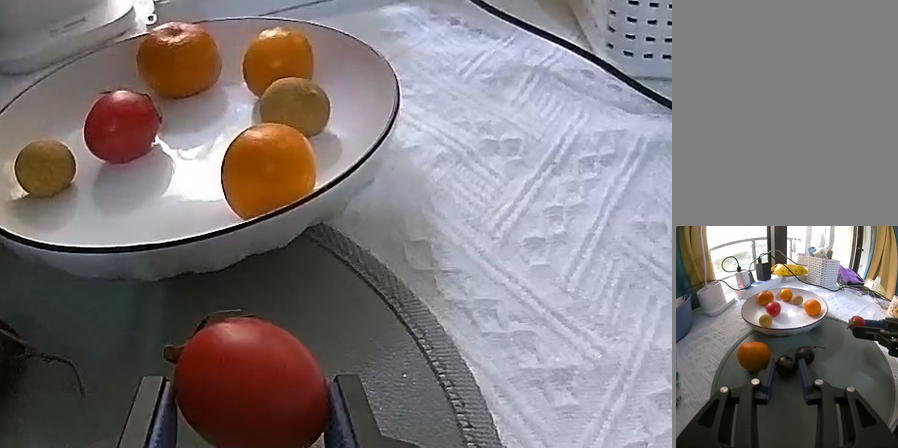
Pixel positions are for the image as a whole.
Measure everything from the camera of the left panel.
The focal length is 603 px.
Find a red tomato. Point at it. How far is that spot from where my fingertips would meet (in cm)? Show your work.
Where the fingertips would meet: at (252, 401), depth ≈ 12.9 cm
Red tomato: at (252, 387), depth ≈ 10.7 cm
Ahead = object depth − fingertip depth = 10.7 − 12.9 = -2.2 cm
Right of the fingertips ≈ 0.0 cm
Down from the fingertips ≈ -0.9 cm
Straight-line distance = √(ahead² + right² + down²) = √((-2.2)² + 0.0² + (-0.9)²) = 2.4 cm
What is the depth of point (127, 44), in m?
0.299
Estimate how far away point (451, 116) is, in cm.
24.8
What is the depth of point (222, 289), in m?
0.199
